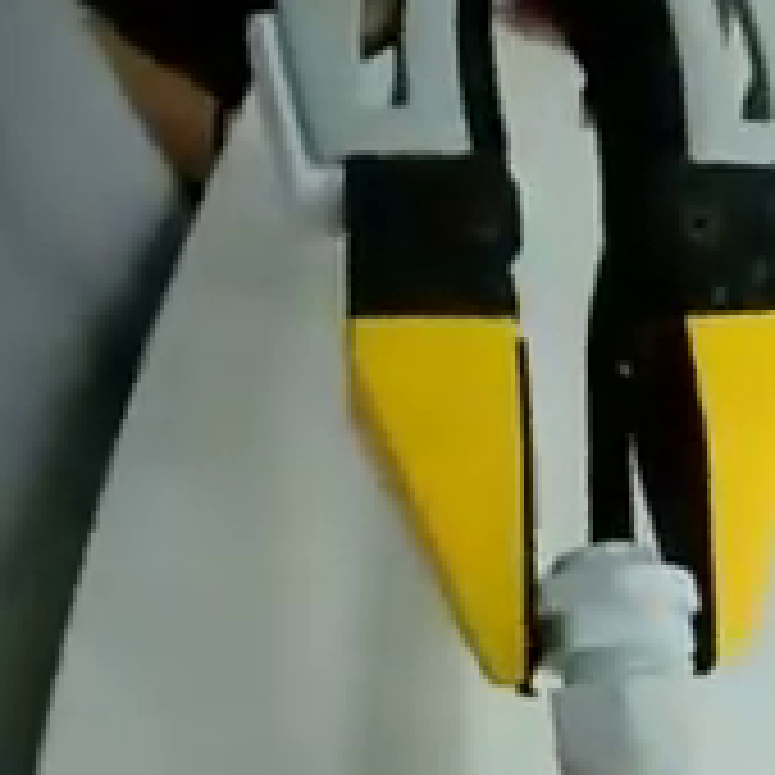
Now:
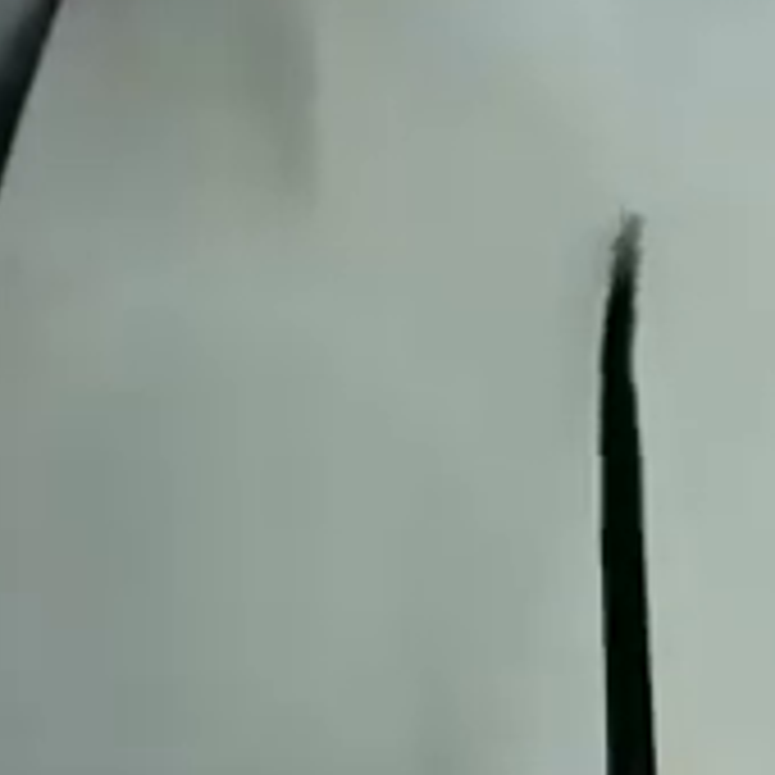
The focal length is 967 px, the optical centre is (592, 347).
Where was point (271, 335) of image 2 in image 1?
[412, 743]
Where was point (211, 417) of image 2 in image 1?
out of view
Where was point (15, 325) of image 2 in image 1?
[117, 664]
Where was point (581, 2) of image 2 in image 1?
out of view
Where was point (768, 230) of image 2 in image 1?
out of view
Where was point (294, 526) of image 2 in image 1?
out of view
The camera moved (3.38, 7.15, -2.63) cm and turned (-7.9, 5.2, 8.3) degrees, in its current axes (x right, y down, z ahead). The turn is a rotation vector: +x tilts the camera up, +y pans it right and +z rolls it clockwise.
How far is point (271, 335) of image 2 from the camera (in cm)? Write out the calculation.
In image 1: (412, 743)
Lens distortion: too large to triangulate
Estimated depth ≈ 23.9 cm
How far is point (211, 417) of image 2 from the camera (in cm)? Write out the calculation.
In image 1: out of view, so can't triangulate
Estimated depth ≈ 22.2 cm
